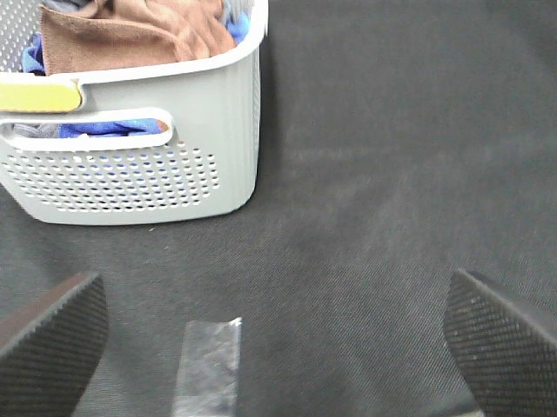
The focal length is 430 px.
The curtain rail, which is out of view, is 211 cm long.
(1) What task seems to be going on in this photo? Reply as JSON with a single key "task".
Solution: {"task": "handling laundry or cloths in a basket"}
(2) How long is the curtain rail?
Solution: 211 cm
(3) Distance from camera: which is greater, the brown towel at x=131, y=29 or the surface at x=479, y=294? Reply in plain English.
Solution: Between the brown towel at x=131, y=29 and the surface at x=479, y=294, the more distant from the lens is the brown towel at x=131, y=29.
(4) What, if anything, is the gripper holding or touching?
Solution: Nothing that can be seen
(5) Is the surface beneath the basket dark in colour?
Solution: Yes, the surface under the basket is dark.
